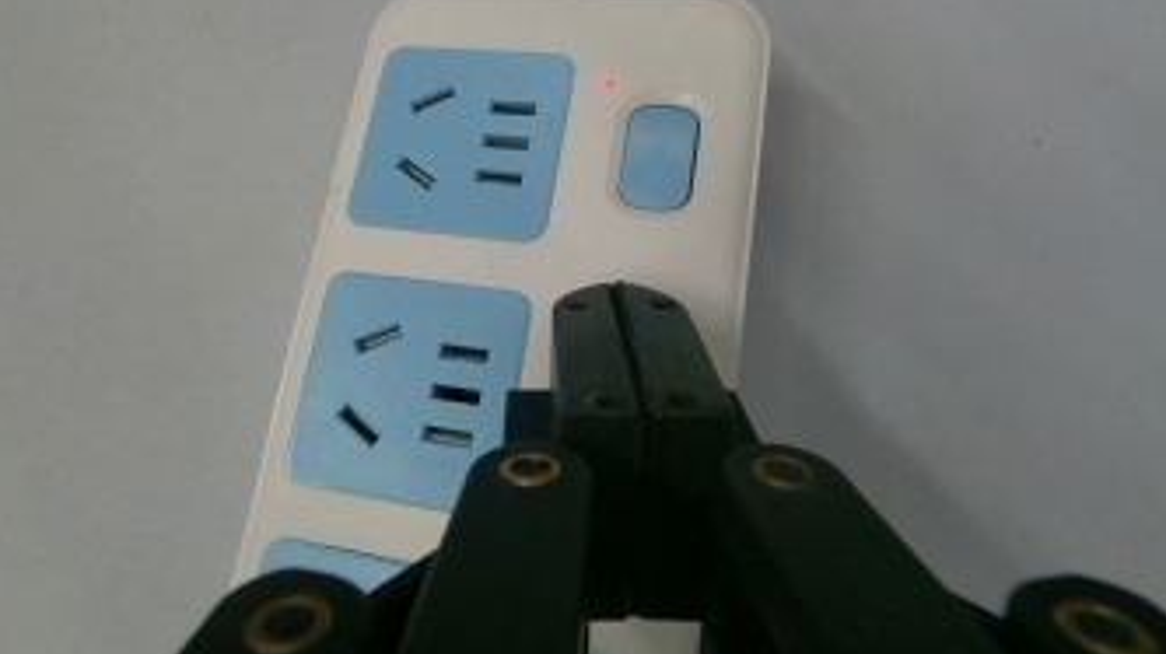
<question>open gripper how much for the small blue switch near column 663, row 141? Use cm.</question>
<answer>1.1 centimeters</answer>
<question>Find the distance between the power strip and the camera.
Options: 97.8 centimeters | 24.4 centimeters | 12.2 centimeters | 48.8 centimeters</question>
<answer>12.2 centimeters</answer>
